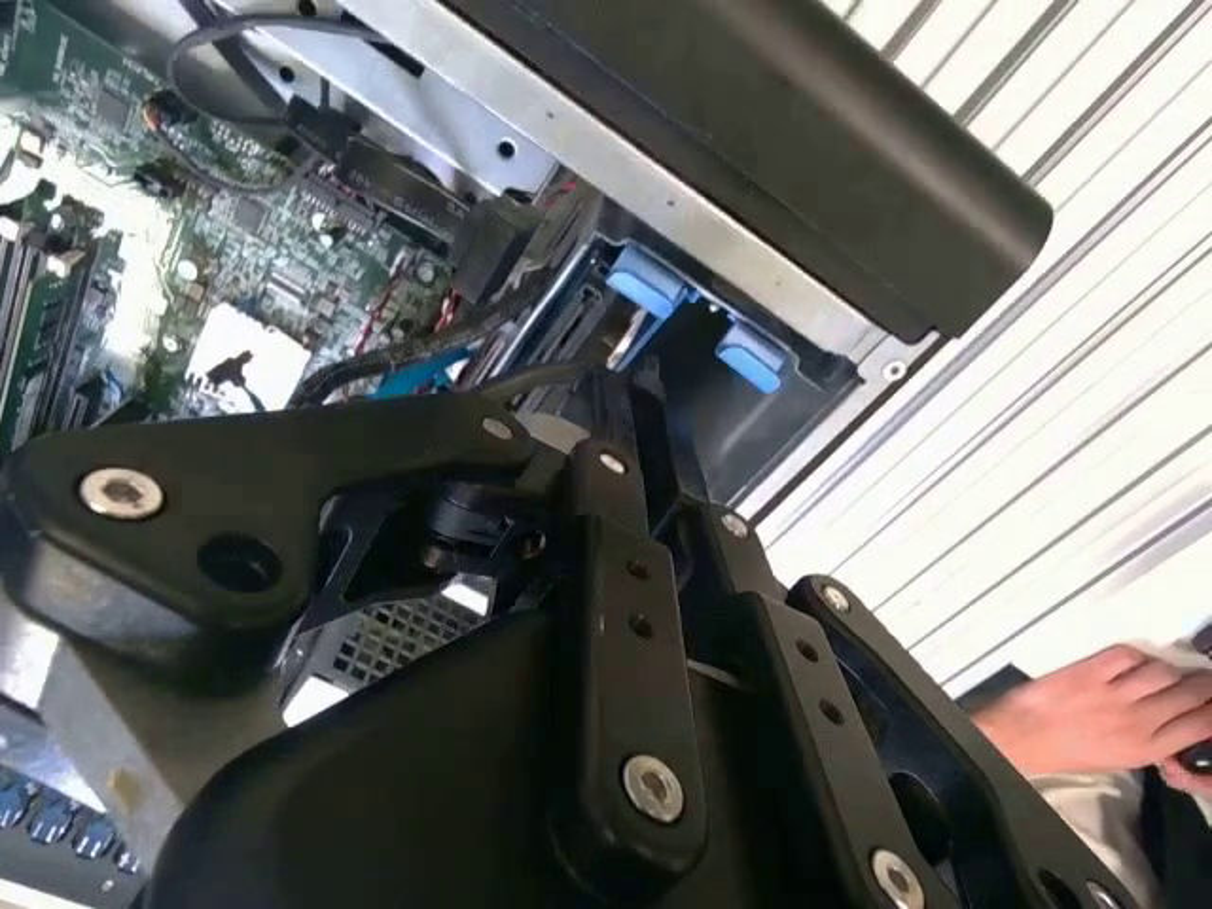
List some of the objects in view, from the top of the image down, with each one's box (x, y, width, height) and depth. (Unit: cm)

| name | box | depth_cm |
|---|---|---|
| green circuit board | [0, 0, 449, 409] | 31.8 |
| black cable | [172, 0, 114, 127] | 28.4 |
| black cable | [144, 98, 170, 97] | 29.7 |

